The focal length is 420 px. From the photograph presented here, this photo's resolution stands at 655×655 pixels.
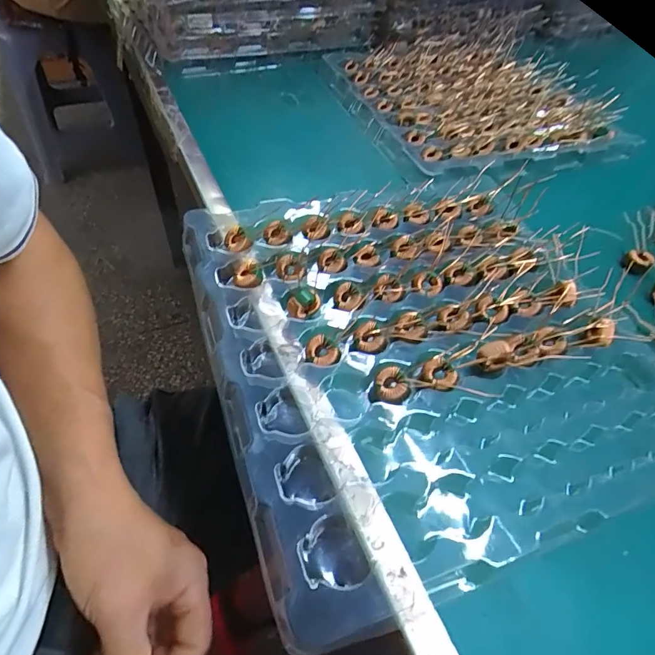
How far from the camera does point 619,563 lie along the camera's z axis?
0.230 meters

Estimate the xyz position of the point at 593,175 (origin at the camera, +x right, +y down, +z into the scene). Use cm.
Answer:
(29.3, -16.8, 47.8)

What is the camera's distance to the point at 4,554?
0.756 ft

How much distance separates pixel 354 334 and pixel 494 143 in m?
0.323

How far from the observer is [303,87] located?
0.549 m

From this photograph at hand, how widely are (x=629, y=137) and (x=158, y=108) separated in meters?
0.523

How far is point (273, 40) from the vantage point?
1.834 ft

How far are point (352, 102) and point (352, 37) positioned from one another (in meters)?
0.215

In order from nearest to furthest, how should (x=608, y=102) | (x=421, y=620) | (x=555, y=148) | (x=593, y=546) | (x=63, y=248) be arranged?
(x=421, y=620) → (x=593, y=546) → (x=63, y=248) → (x=555, y=148) → (x=608, y=102)

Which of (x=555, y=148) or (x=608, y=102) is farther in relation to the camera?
(x=608, y=102)

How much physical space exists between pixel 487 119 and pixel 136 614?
21.97 inches

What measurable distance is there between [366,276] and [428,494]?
153 millimetres

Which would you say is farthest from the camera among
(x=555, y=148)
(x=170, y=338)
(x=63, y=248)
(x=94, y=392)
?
(x=170, y=338)

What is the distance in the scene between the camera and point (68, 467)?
0.257 meters

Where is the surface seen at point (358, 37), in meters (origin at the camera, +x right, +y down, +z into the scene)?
(0.045, -0.431, 0.624)

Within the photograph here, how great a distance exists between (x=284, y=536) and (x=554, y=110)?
0.571 metres

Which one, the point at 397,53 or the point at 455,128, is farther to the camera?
the point at 397,53

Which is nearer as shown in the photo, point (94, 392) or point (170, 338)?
point (94, 392)

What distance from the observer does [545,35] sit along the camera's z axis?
73.3 centimetres

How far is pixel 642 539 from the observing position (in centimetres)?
23.8

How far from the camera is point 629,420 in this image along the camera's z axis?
275mm

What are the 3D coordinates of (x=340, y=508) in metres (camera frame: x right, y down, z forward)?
(0.007, 0.094, 0.223)

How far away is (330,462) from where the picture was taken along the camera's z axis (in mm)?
240
